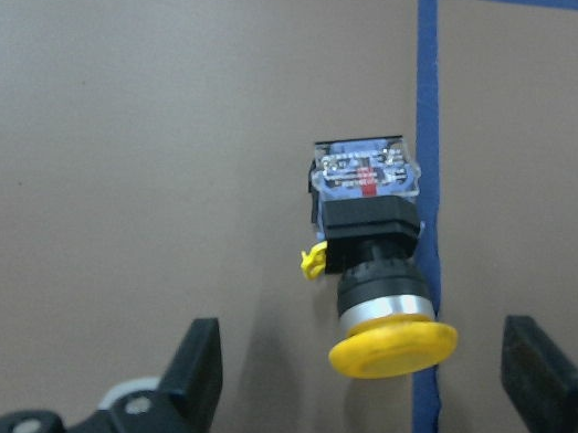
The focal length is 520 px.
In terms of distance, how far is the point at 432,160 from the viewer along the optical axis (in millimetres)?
209

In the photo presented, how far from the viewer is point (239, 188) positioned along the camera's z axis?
0.20 metres

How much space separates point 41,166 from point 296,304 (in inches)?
4.54

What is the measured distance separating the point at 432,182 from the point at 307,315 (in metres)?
0.07

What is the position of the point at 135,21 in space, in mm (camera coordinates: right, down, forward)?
(-72, -91, 246)

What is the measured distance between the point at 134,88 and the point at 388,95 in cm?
11.0

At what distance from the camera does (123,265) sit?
19.0 cm

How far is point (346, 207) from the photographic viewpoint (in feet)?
0.54

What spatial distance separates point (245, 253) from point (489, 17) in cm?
17.0

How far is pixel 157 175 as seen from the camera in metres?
0.21

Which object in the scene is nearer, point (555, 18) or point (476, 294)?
point (476, 294)

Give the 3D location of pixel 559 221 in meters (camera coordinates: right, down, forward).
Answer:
(0.106, 0.002, 0.195)

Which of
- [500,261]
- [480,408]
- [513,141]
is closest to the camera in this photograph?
[480,408]

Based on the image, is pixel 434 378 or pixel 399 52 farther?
pixel 399 52

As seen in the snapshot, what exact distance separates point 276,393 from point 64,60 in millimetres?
172

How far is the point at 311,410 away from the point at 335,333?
0.087 feet

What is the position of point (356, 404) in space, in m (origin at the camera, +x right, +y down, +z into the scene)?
(0.022, 0.061, 0.166)

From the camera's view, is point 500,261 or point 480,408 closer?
point 480,408

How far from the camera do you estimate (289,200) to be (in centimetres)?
20.1

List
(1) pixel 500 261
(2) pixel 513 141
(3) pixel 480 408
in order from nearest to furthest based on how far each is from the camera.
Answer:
(3) pixel 480 408 → (1) pixel 500 261 → (2) pixel 513 141

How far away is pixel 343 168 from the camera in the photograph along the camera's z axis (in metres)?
0.17

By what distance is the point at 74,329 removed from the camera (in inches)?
7.05

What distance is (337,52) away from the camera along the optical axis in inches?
9.33
